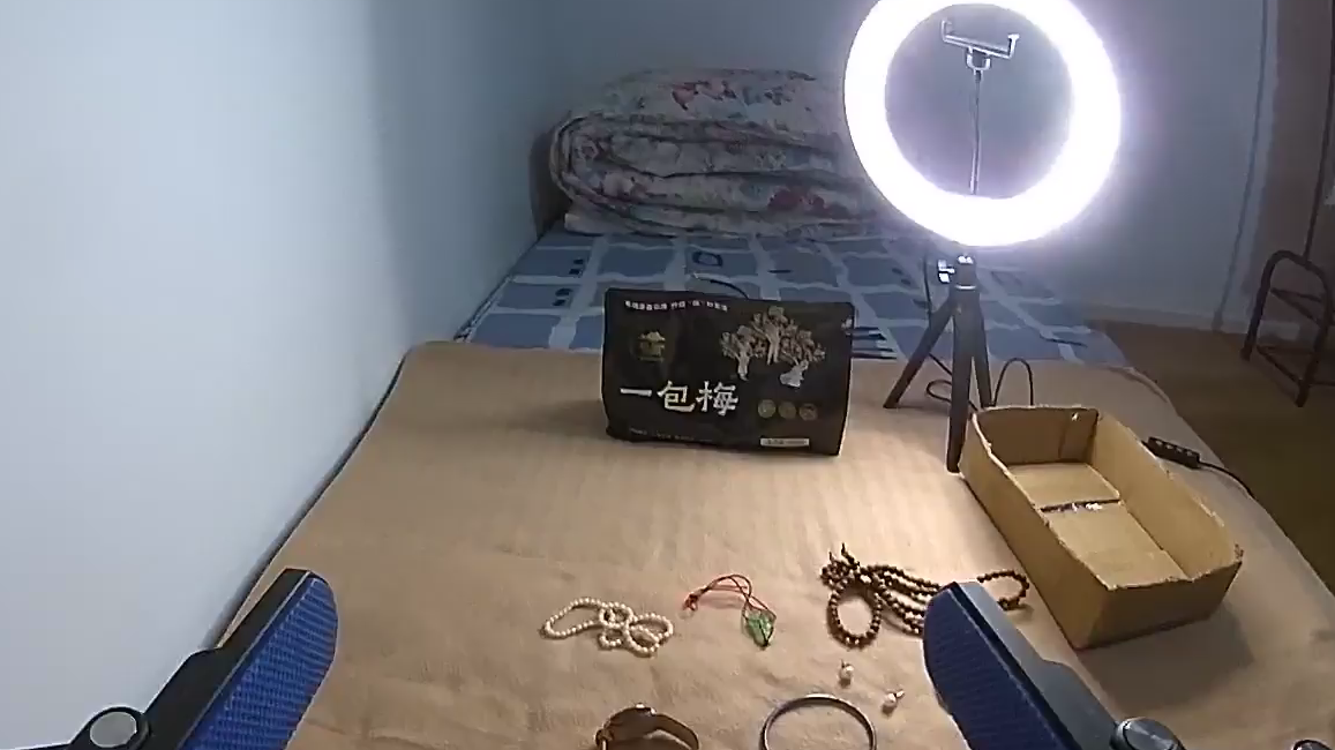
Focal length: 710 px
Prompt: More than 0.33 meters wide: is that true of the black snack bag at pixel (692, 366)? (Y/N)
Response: N

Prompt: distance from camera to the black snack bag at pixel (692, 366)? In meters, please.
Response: The black snack bag at pixel (692, 366) sits about 0.667 meters away.

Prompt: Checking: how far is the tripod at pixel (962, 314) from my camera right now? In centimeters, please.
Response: Roughly 63.4 centimeters from the viewpoint.

